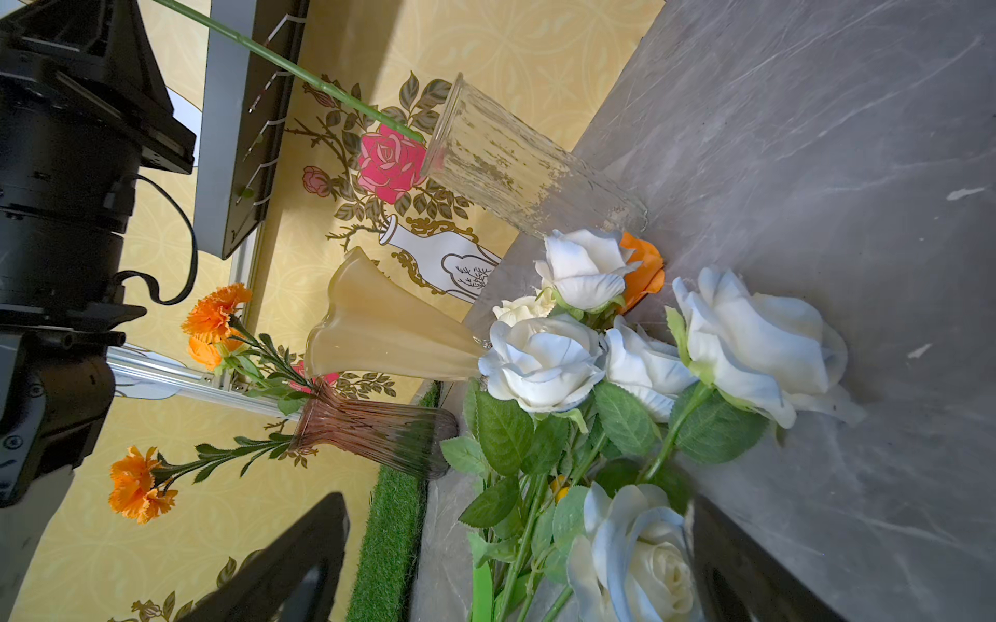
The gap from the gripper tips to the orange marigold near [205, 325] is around 17.1 inches.
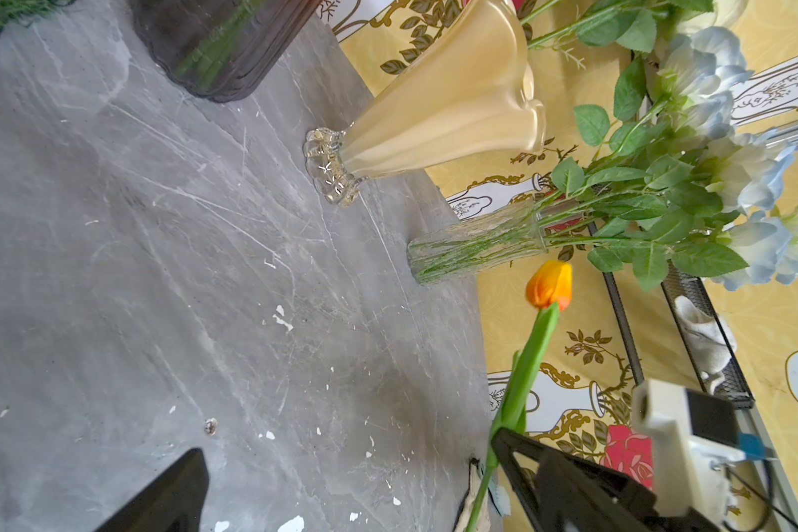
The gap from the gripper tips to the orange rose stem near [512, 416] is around 7.7 inches.
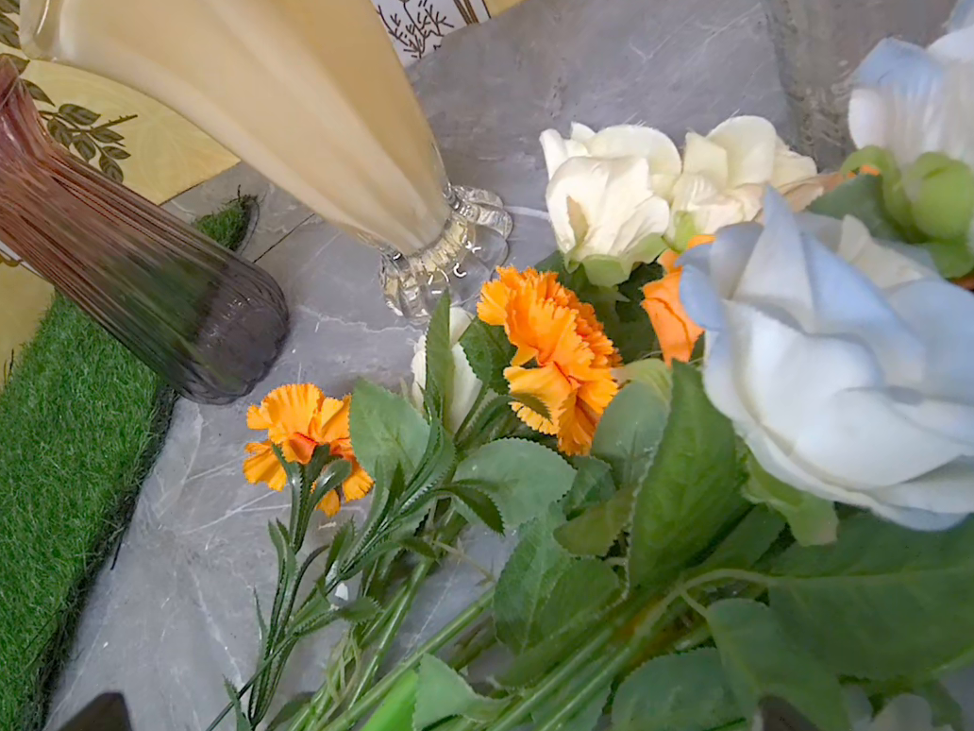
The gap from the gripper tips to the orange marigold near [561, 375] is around 6.5 inches.
